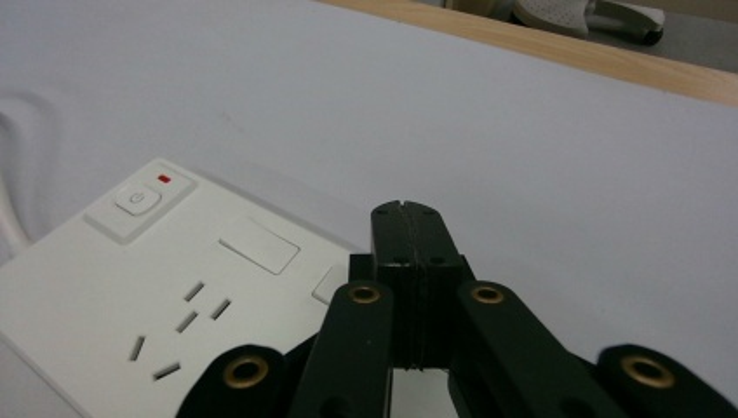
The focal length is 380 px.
**Question:** Compared with the surface at <40, 46>, is the surface at <216, 114> farther from the camera?
**Answer:** No

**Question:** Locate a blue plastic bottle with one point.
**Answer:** This photo doesn't show any blue plastic bottle.

**Question:** Where in the image do you see any strip, and how far from the camera (in cm)?
**Answer:** <164, 288>, 13 centimeters

**Question:** The surface at <272, 350> — depth? In cm, please. A rough figure will do. Reply in plain English.
**Answer:** The surface at <272, 350> sits 6 centimeters from the camera.

